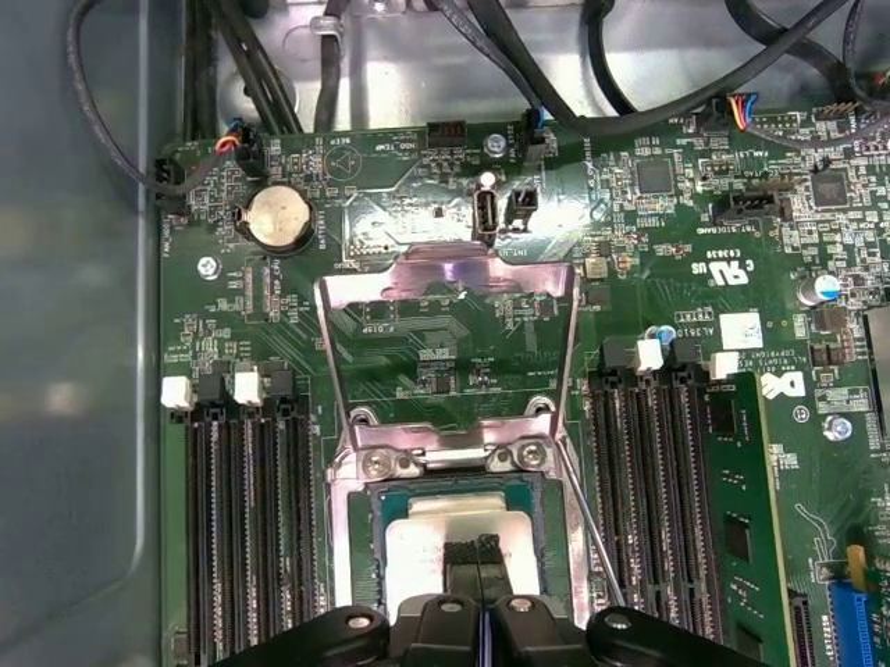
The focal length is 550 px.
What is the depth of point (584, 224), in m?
0.18
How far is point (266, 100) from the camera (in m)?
0.19
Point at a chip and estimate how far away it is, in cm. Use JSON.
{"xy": [654, 173], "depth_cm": 18.1}
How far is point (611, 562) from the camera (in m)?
0.17
